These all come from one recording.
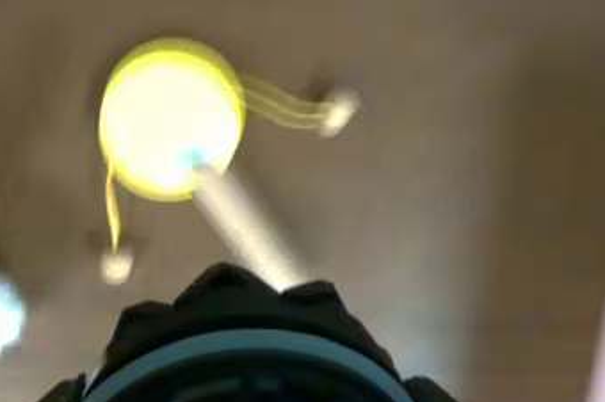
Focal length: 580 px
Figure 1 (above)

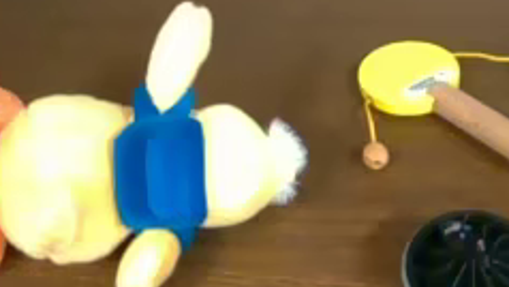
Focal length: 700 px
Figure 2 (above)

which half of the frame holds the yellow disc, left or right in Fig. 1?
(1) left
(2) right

1

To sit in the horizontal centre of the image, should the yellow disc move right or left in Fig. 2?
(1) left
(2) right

1

